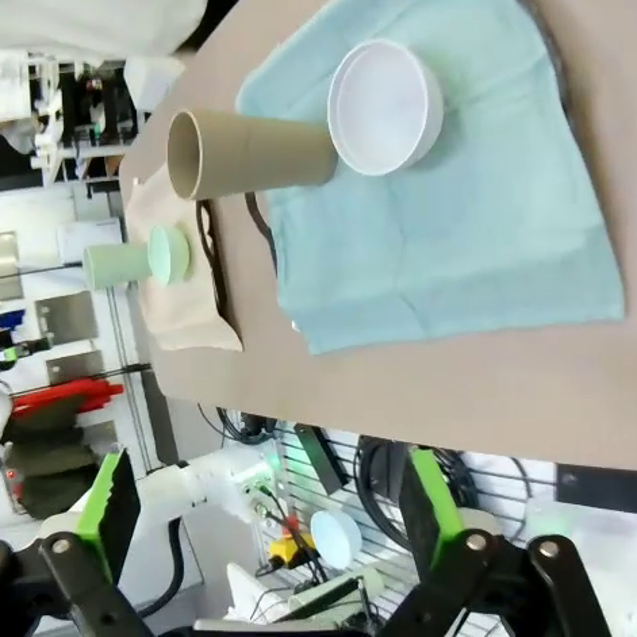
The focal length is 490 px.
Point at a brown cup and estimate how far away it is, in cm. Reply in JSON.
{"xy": [248, 153], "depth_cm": 42.3}
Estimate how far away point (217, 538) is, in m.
3.777
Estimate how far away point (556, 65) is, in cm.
24.9
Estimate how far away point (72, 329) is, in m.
4.227
